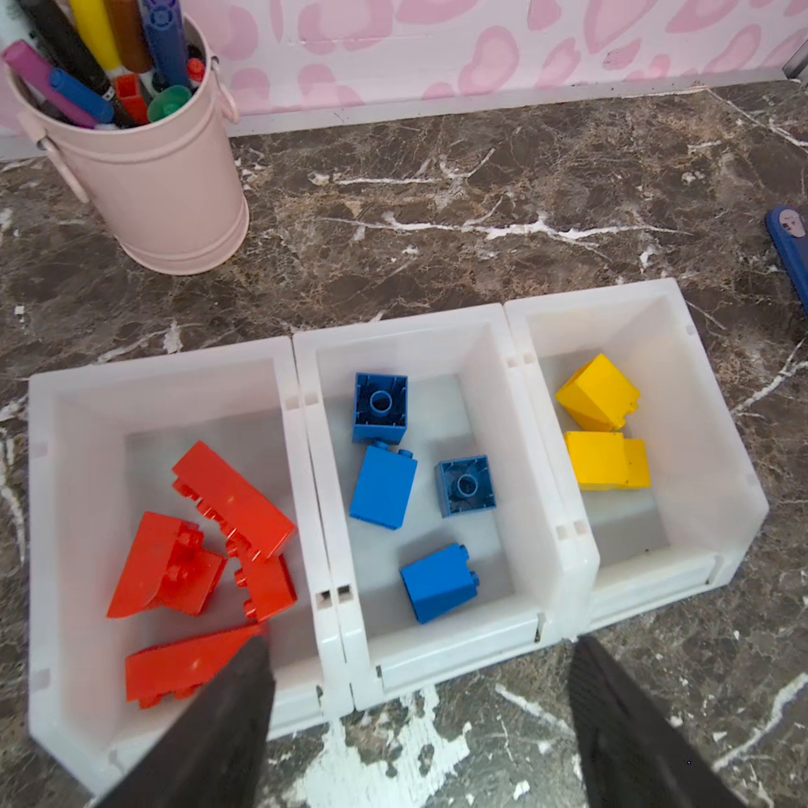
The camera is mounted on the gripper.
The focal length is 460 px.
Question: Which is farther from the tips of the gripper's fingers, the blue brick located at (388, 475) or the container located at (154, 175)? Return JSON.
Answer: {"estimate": "container"}

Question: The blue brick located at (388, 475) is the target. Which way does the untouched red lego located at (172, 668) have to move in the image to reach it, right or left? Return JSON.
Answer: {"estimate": "right"}

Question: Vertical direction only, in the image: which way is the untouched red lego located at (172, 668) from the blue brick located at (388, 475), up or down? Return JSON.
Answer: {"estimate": "down"}

